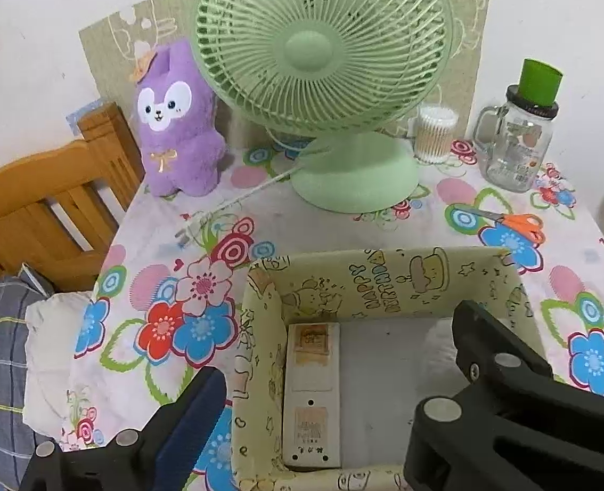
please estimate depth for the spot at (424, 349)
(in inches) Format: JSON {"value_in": 10.3}
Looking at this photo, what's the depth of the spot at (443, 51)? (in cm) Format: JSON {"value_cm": 21.3}
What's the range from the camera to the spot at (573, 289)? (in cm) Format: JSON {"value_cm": 27.7}
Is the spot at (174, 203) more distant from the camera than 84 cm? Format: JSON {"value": false}
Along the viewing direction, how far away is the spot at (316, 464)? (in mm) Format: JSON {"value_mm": 197}
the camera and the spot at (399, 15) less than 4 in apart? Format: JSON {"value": false}
